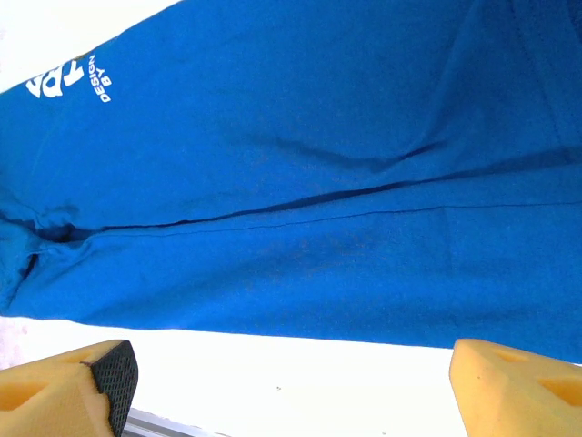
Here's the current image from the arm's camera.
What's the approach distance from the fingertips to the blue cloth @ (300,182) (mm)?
133 millimeters
